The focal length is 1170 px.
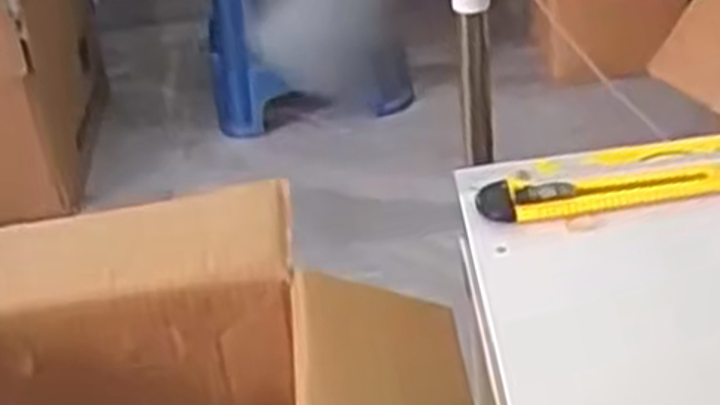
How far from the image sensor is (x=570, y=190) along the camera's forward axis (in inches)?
26.34

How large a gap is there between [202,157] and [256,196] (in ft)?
4.181

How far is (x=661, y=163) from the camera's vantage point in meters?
0.691

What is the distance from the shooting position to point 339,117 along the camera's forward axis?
2112 millimetres

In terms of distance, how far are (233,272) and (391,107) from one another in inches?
50.27

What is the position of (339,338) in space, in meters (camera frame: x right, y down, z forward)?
(-0.015, 0.100, 0.859)

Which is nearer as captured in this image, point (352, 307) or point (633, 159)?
point (633, 159)

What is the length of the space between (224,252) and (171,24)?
165.1 centimetres

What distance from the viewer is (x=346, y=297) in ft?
2.819

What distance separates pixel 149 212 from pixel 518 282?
39.4 cm

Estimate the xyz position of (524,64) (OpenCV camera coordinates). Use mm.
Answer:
(308, -258, 2175)

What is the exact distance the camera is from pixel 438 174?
1.849 metres

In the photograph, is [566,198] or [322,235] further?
[322,235]

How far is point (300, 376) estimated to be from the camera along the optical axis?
2.902ft

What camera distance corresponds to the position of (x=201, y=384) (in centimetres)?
91.4

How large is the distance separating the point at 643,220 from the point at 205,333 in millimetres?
368

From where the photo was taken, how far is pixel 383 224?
1.813 metres

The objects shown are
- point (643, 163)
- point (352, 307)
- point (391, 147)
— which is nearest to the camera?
point (643, 163)

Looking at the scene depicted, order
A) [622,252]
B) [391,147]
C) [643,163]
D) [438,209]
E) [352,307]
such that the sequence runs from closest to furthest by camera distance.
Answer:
1. [622,252]
2. [643,163]
3. [352,307]
4. [438,209]
5. [391,147]

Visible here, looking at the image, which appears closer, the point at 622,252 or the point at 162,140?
the point at 622,252

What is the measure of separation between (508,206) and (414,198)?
1193 mm

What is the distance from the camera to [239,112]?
207.6 centimetres

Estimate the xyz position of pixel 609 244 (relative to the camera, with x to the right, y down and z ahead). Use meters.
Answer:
(0.137, 0.023, 0.638)
